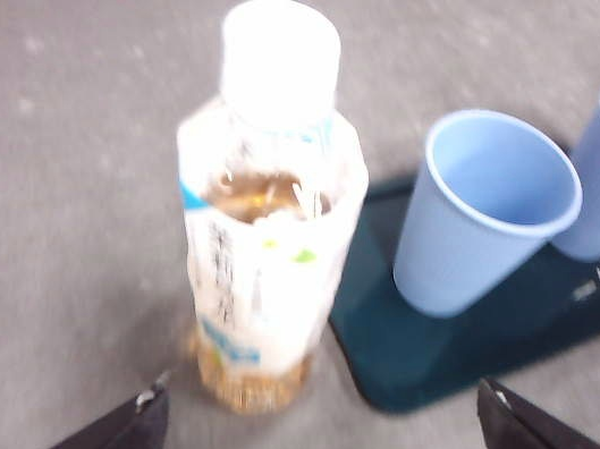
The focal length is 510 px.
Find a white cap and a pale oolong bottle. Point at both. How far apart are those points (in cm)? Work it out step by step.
White cap: at (282, 45), depth ~ 13.5 cm
Pale oolong bottle: at (272, 167), depth ~ 15.2 cm
Gap across the image ~ 2.9 cm
Depth gap = 15.2 - 13.5 = 1.7 cm
Straight-line distance = sqrt(gap across the image**2 + depth gap**2) = sqrt(2.9**2 + 1.7**2) = 3.4 cm
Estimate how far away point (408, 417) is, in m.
0.305
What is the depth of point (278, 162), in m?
0.151
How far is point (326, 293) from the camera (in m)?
0.201
